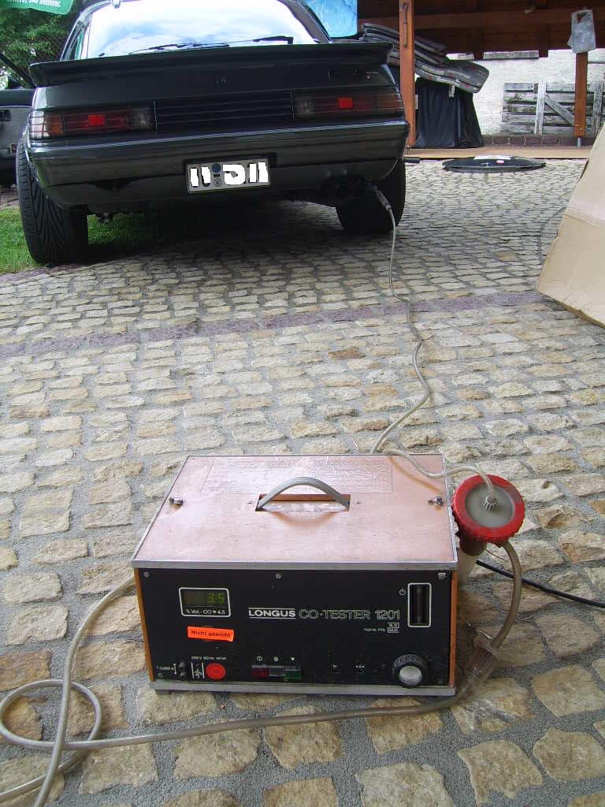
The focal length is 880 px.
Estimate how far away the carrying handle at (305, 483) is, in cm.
118.6
